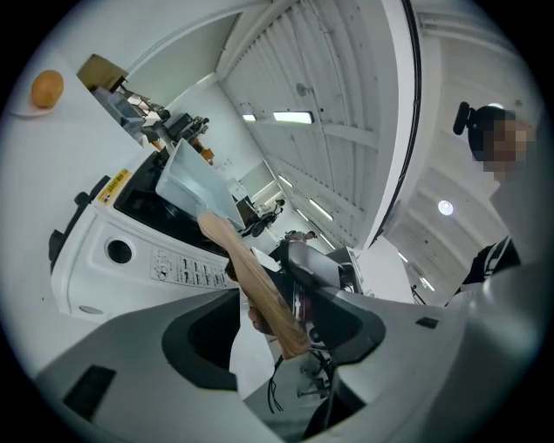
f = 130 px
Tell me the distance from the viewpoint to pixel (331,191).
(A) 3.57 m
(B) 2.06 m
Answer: (A)
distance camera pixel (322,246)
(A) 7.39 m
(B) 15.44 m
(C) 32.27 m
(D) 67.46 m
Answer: (A)
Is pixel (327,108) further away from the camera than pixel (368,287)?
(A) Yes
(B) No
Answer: (B)
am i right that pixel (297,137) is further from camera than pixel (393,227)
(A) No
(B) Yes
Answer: (A)
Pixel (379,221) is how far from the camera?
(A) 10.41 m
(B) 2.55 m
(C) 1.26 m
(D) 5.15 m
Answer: (B)
